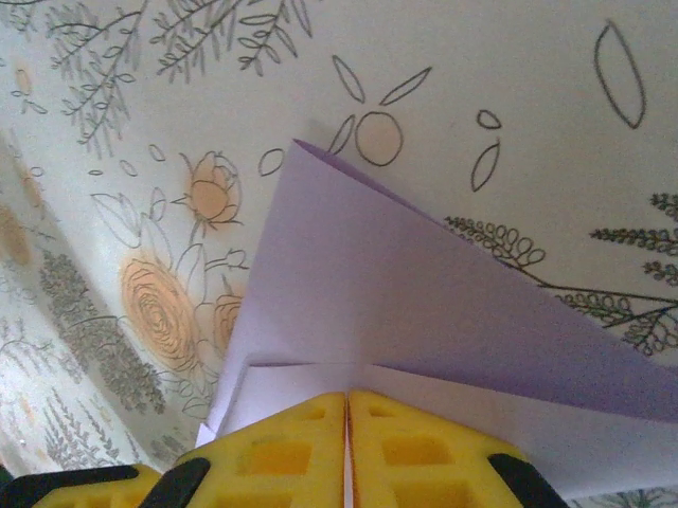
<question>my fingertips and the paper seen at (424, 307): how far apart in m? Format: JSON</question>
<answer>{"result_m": 0.035}</answer>
